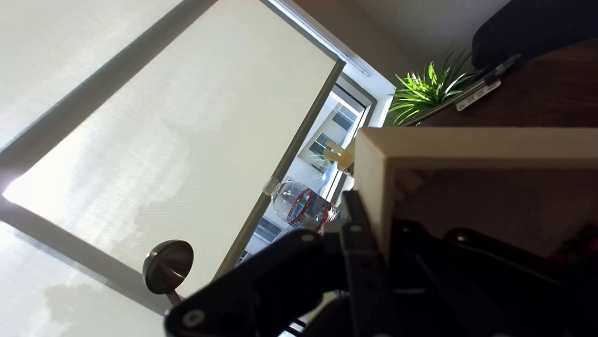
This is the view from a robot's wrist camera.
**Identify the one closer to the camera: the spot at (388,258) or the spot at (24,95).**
spot at (388,258)

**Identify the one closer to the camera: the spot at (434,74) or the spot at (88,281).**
spot at (88,281)

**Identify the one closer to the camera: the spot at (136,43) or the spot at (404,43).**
spot at (136,43)

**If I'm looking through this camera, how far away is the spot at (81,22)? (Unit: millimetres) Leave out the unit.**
1144

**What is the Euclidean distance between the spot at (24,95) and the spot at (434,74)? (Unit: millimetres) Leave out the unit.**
1529

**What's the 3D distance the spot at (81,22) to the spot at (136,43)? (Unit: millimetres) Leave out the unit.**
172

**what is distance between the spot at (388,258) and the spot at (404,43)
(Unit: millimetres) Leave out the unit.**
2174

